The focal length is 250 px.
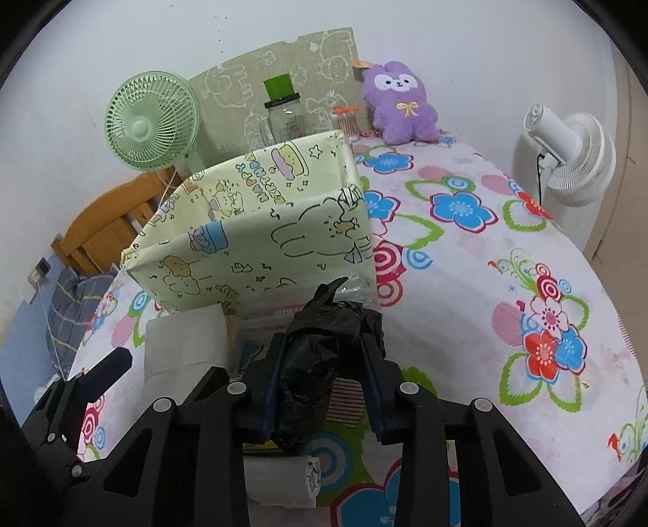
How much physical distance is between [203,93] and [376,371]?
0.692 metres

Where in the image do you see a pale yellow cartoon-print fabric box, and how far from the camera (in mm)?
(251, 251), 151 mm

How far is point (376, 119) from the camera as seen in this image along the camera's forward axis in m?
0.424

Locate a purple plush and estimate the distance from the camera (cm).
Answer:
(399, 106), 38.2 cm

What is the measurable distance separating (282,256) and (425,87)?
1.973 feet

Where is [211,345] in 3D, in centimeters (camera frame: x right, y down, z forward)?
(-7.2, 4.4, 14.7)

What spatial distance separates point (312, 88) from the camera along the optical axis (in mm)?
463

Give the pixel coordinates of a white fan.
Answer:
[567, 154]

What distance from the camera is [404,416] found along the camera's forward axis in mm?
66

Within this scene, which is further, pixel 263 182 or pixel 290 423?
pixel 263 182

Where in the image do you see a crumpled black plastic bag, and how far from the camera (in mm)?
(320, 357), 94 mm

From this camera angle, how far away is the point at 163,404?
0.062 m

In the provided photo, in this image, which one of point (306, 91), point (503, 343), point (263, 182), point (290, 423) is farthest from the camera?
point (306, 91)

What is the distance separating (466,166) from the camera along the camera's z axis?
1.031 ft

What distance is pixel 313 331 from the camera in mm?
105

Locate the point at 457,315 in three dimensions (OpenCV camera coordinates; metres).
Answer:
(0.101, 0.028, 0.166)

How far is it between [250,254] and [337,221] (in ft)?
0.191

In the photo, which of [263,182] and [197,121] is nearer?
[263,182]

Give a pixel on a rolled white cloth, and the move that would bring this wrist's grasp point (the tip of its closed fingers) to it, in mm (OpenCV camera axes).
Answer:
[284, 478], offset (-22, 74, -26)

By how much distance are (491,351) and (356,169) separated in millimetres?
153

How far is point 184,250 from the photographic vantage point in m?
0.148

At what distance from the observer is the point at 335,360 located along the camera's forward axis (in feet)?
0.316
